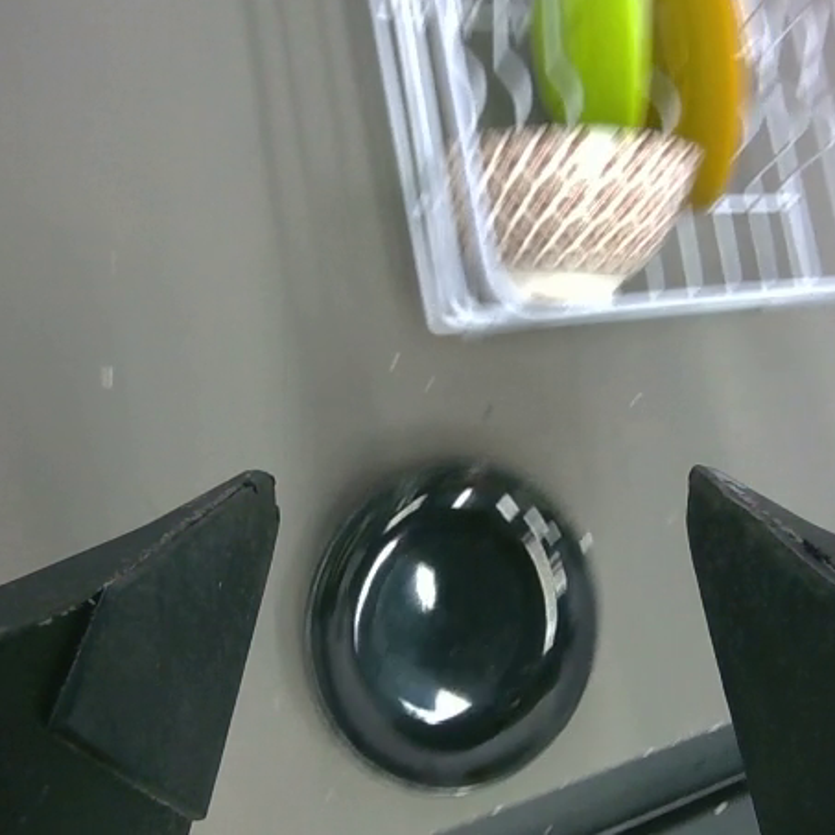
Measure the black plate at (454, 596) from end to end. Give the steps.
Real size ~ 14.5 cm
Opposite edges: (421, 470), (484, 781)
Size in pixels = sqrt((484 - 421)**2 + (781 - 470)**2) = 317 px
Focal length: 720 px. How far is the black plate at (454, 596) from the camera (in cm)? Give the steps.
Distance from the camera = focal length * real size / size in pixels = 720 * 14.5 / 317 = 32.9 cm
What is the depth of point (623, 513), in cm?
40.6
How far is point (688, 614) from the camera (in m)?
0.414
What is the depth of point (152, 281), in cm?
31.8
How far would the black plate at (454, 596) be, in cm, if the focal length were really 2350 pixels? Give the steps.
Distance from the camera = focal length * real size / size in pixels = 2350 * 14.5 / 317 = 107.5 cm
